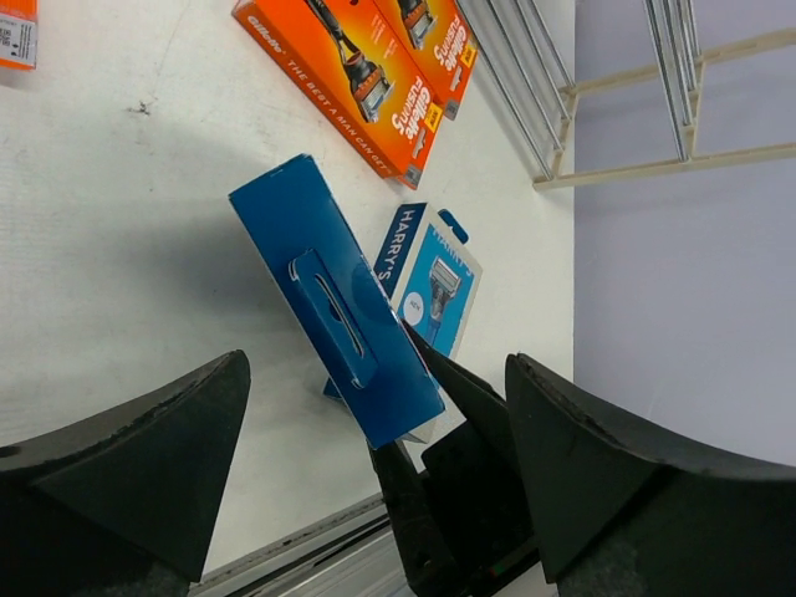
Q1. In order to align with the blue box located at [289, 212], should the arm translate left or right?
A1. left

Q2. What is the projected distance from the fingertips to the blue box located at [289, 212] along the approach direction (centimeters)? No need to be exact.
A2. 6 centimeters

